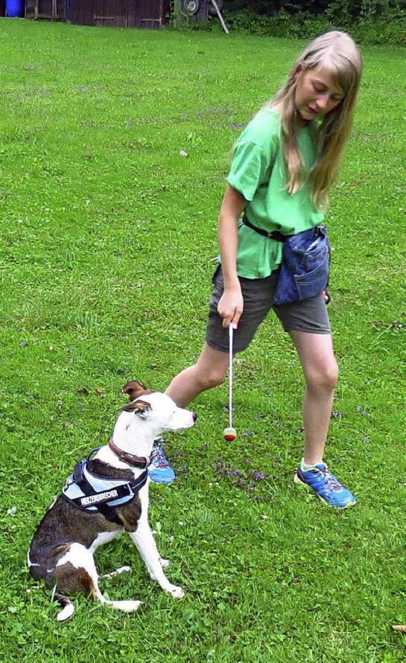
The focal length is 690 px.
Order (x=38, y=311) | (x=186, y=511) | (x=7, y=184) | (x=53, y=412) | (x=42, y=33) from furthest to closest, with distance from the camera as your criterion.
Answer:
(x=42, y=33) > (x=7, y=184) > (x=38, y=311) > (x=53, y=412) > (x=186, y=511)

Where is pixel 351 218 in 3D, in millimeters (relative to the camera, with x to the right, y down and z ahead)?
(1587, -1210, 7363)

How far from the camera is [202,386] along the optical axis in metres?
3.53

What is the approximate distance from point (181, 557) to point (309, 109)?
2.05 metres

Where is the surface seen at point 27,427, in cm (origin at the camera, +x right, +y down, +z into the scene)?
(-101, 55, 397)

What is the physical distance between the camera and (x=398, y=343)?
5.14 metres

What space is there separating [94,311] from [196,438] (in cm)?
170

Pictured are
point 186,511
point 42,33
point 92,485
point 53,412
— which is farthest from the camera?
point 42,33

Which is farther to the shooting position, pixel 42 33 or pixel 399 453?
pixel 42 33

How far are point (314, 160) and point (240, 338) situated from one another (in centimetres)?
90

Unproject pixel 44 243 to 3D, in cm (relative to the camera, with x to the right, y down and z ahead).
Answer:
(-146, -81, 634)

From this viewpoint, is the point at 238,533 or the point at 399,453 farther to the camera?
the point at 399,453

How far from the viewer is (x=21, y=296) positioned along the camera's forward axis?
5.46 meters

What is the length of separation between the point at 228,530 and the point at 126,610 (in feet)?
2.27

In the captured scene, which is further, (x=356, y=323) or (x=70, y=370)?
(x=356, y=323)

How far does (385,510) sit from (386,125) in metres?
8.77

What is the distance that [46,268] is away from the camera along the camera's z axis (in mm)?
5930

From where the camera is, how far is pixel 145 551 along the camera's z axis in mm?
2904

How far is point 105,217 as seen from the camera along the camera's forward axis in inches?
277

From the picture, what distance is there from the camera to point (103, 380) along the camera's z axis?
4465mm

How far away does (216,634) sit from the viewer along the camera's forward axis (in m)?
2.79

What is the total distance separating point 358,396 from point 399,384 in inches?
14.5

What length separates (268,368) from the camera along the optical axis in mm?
4812
